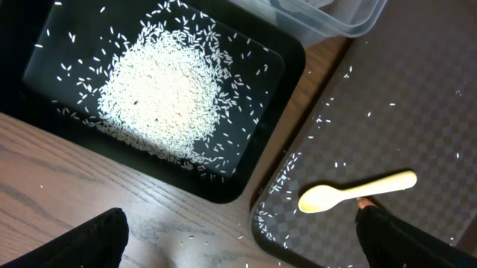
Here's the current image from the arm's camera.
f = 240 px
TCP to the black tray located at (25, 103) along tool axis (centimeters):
16.6
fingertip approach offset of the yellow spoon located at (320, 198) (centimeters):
16.3
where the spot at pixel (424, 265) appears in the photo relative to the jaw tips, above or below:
below
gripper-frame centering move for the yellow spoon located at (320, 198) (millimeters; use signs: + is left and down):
-100, +131
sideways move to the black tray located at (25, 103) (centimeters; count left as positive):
+22.2
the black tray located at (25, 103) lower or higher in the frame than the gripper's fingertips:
higher
